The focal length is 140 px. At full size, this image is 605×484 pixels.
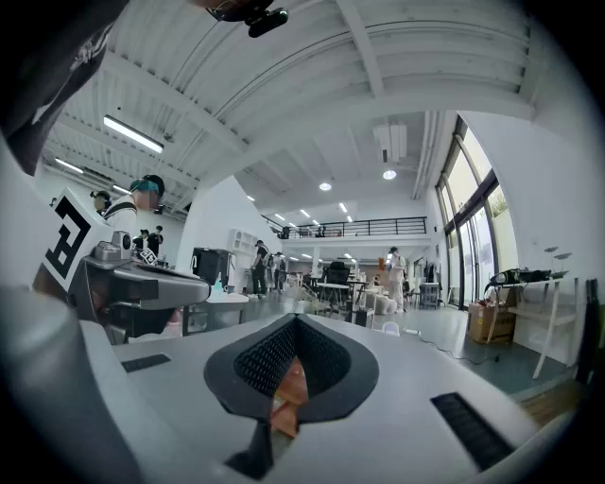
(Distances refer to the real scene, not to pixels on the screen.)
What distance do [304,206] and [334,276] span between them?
5.513m

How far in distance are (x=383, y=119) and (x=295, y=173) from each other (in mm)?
4479

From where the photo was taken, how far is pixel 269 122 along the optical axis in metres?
1.526

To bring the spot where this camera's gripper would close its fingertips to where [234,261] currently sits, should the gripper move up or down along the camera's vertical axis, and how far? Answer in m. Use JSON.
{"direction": "down", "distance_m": 0.347}

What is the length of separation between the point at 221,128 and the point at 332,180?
6.072 metres

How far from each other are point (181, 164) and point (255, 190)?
20.392 ft

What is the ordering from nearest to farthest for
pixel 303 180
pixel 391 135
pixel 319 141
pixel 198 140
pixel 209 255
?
pixel 198 140 → pixel 209 255 → pixel 391 135 → pixel 319 141 → pixel 303 180

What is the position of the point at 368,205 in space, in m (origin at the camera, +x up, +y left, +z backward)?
(1.832, -3.282, -6.432)

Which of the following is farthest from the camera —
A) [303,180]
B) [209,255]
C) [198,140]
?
[303,180]

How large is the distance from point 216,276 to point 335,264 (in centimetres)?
241.9

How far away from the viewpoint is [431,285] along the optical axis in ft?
10.784

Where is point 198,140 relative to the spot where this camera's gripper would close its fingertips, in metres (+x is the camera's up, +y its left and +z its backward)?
(1.710, 1.639, -1.598)

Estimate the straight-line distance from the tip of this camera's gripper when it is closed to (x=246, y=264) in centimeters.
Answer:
471.7

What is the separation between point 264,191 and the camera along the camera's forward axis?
829.8 centimetres

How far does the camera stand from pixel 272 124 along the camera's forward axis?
154.4 cm

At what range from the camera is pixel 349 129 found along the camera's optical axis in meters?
3.842

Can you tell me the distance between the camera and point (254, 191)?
831.0 cm

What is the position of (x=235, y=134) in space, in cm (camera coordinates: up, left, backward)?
(159.7, 94.8, -169.5)

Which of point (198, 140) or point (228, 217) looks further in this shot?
point (228, 217)

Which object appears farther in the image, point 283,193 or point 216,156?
point 283,193

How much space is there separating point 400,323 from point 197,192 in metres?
4.802

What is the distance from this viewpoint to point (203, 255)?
258.0cm

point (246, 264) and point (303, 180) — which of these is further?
point (303, 180)

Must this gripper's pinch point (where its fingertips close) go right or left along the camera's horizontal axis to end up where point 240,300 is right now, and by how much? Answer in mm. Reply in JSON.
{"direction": "left", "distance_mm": 553}

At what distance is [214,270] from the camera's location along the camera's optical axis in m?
2.496

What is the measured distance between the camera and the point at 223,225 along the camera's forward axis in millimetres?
3826

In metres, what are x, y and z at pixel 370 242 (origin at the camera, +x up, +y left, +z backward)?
(0.037, -3.030, -5.860)
